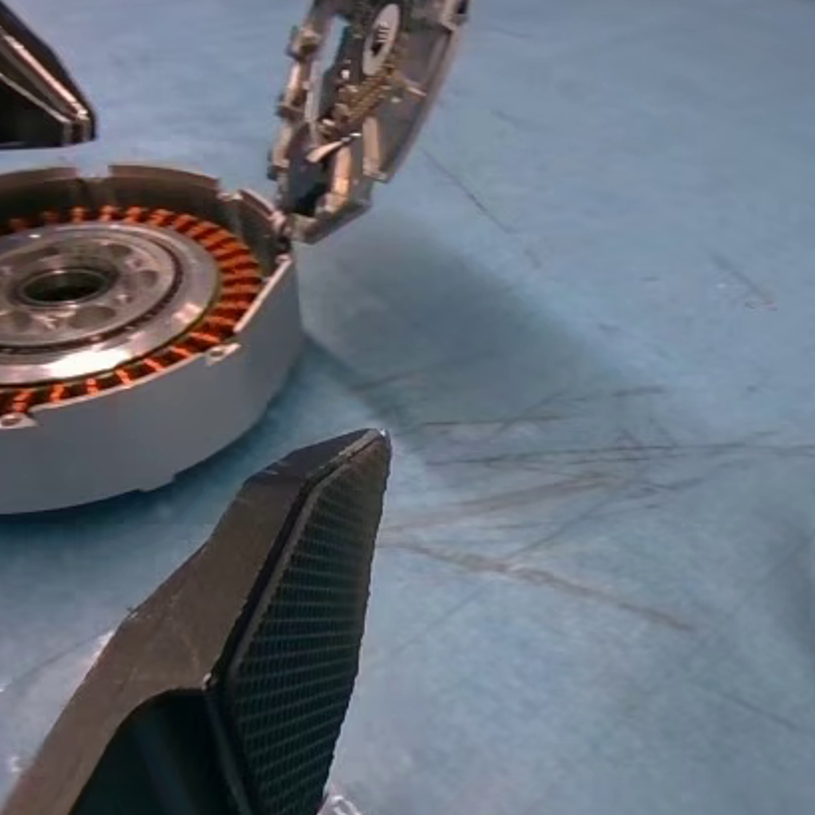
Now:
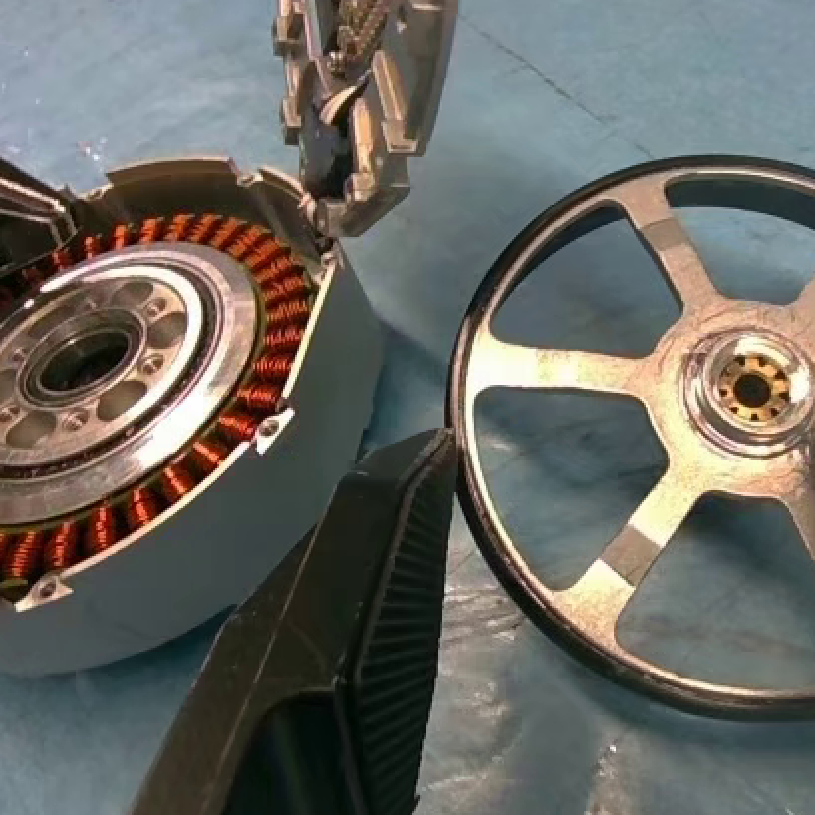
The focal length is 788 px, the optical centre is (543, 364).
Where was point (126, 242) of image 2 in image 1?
[111, 217]
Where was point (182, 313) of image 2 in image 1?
[153, 272]
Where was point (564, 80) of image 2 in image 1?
[483, 198]
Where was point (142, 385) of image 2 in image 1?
[111, 311]
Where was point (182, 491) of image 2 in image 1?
[129, 381]
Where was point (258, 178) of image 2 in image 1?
[236, 196]
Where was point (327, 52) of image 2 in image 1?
[322, 119]
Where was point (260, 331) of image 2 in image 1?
[215, 298]
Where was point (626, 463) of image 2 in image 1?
[473, 453]
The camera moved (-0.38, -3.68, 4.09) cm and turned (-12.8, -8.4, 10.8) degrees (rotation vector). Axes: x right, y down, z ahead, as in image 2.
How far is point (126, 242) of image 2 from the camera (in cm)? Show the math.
In image 1: (111, 217)
Lens distortion: small
Without the rotation = (111, 217) rotated by (12.8, 8.4, -10.8) degrees = (196, 117)
Shift in y = 117 - 242 = -125 px
Pixels from centre = 117 - 364 = -247 px
Depth = (focal length × move down - pixels from centre × move ahead) / shift = (788 × (-3.68) - (-247) × 4.09) / (-125) = (-2899.84 - (-1010.23)) / (-125) = -1889.61 / (-125) = 15.1 cm
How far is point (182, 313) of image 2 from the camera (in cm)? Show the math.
In image 1: (153, 272)
Lens distortion: small
Without the rotation = (153, 272) rotated by (12.8, 8.4, -10.8) degrees = (249, 163)
Shift in y = 163 - 313 = -150 px
Pixels from centre = 163 - 364 = -201 px
Depth = (focal length × move down - pixels from centre × move ahead) / shift = (788 × (-3.68) - (-201) × 4.09) / (-150) = (-2899.84 - (-822.09)) / (-150) = -2077.75 / (-150) = 13.9 cm
